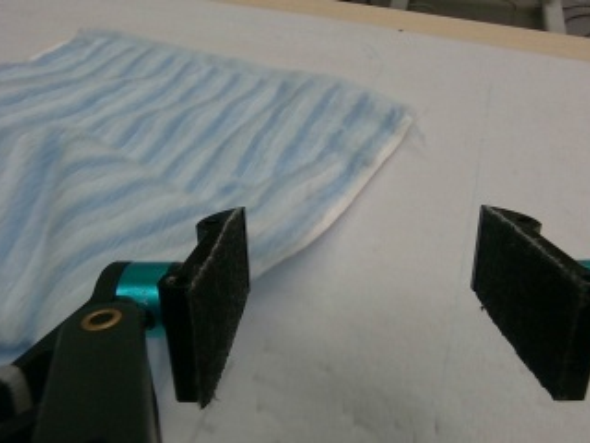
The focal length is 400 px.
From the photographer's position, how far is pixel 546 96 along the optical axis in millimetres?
235

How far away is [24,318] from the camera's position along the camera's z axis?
0.166 metres

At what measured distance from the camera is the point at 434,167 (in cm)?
20.6

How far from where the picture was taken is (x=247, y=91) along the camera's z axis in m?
0.259

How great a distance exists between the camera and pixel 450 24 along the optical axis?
300mm

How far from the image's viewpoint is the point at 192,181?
0.212 meters

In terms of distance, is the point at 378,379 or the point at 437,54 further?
the point at 437,54

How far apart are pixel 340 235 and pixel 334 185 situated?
0.103 ft

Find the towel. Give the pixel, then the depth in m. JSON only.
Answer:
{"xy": [115, 185], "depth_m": 0.207}

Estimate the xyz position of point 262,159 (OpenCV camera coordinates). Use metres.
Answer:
(-0.017, -0.033, 0.219)

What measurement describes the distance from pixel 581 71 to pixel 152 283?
29.6 centimetres

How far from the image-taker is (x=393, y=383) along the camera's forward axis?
14.2 centimetres

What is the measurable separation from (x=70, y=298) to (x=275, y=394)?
0.303 ft

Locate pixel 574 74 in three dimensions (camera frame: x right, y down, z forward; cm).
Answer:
(18.2, -9.6, 24.8)

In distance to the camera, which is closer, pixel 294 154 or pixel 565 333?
pixel 565 333

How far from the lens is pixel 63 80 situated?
0.282 m

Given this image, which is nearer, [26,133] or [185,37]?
[26,133]

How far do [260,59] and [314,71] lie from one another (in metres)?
0.040
